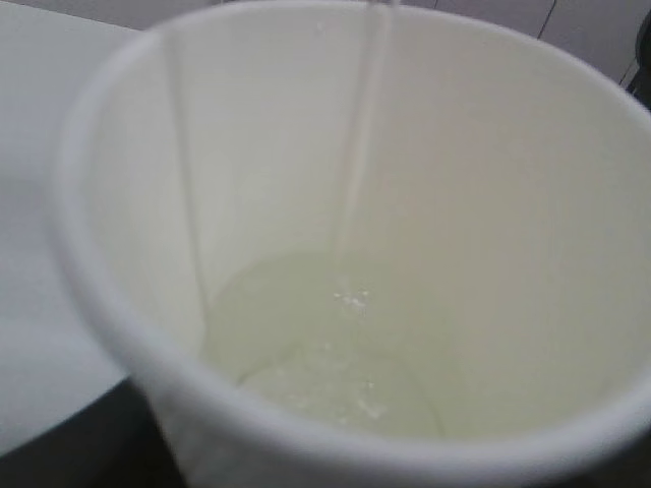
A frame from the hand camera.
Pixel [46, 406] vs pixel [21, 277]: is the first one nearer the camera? Yes.
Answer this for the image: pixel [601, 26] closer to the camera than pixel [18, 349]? No.
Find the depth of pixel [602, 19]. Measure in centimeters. Approx. 118.8 centimetres.
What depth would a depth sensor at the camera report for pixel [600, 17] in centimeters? Approx. 118.8 centimetres.
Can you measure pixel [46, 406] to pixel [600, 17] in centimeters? Approx. 136.8 centimetres.
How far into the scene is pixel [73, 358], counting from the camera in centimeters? Approx. 21.6 centimetres.
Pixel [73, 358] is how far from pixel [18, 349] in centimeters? Approx. 2.3 centimetres.
